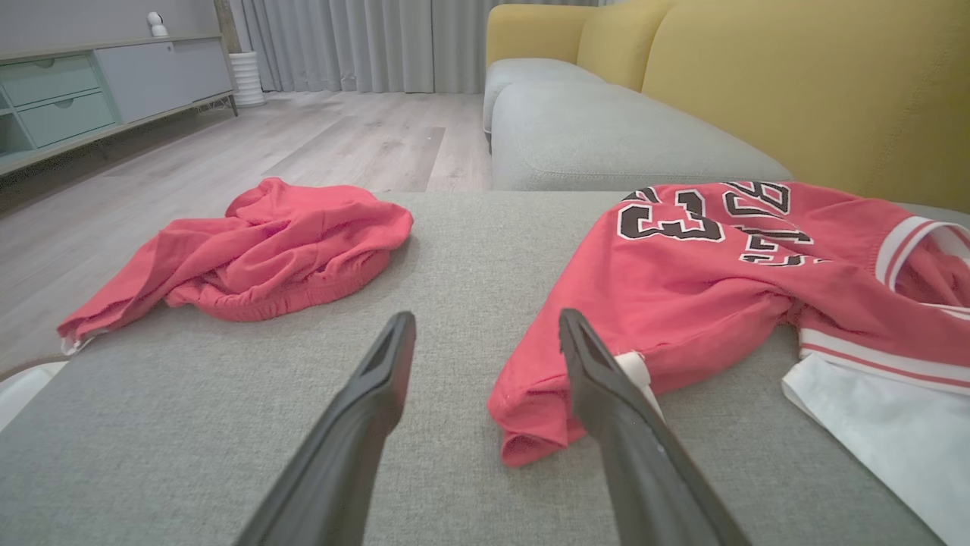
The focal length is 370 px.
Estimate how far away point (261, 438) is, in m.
0.197
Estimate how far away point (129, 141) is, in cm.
203.4
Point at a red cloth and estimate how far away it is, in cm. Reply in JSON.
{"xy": [270, 260], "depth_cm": 25.6}
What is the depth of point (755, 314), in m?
0.217
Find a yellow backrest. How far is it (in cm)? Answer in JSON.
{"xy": [830, 78], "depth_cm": 67.7}
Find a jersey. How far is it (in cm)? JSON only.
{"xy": [712, 262], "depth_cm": 24.9}
